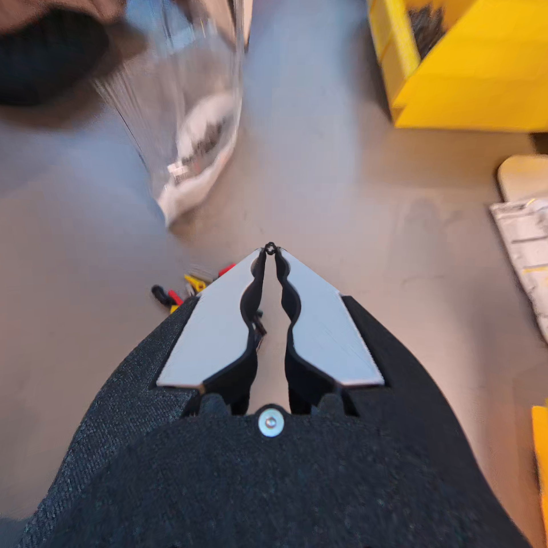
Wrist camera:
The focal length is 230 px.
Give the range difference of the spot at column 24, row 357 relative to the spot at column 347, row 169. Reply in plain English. Around -6.5 cm, I think.
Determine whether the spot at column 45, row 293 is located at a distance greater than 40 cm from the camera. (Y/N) N.
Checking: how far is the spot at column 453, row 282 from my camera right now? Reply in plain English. It's about 20.3 cm away.
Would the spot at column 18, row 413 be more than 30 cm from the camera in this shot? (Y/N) N.
